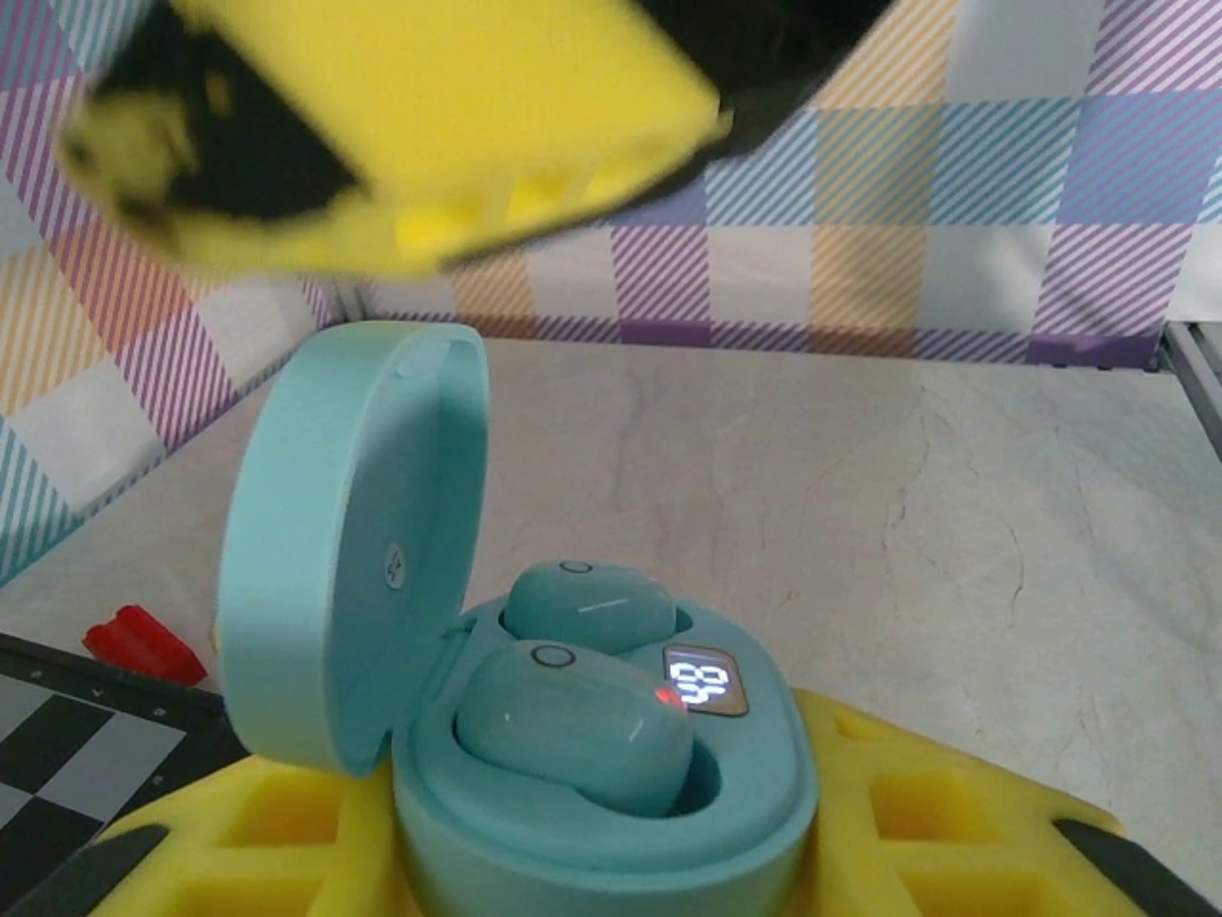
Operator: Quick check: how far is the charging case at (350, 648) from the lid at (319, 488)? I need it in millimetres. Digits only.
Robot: 20
